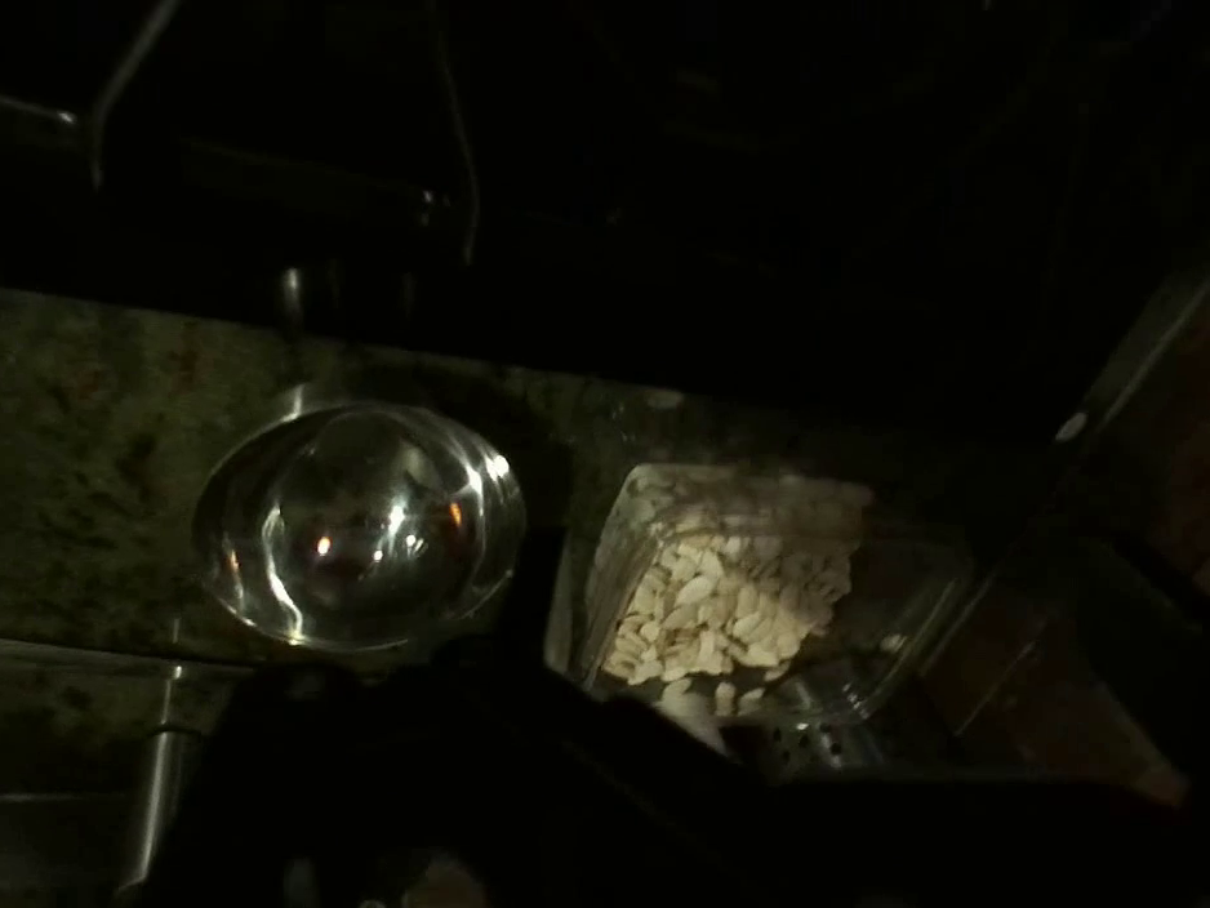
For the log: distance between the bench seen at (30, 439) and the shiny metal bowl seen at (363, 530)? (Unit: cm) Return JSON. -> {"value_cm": 12.6}
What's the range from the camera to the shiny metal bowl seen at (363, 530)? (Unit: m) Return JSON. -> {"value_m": 0.404}
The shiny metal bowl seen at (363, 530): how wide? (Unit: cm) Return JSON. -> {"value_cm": 12.8}
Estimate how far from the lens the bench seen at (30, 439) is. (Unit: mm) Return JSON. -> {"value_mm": 350}
